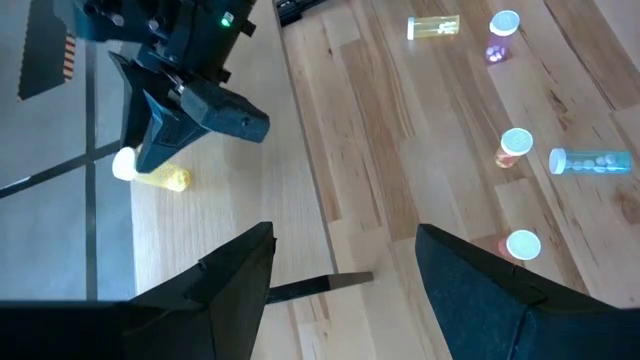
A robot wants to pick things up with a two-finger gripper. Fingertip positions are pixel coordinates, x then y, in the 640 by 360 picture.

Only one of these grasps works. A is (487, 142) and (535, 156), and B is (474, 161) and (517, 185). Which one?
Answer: A

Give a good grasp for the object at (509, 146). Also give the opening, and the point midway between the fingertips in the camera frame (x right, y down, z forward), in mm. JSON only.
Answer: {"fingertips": [[489, 140], [533, 162]], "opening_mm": 47, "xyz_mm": [197, -33, 336]}

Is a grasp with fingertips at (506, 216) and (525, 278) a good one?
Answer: Yes

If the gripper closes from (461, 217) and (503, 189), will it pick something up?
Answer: No

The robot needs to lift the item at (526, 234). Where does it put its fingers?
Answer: [[508, 223], [525, 270]]

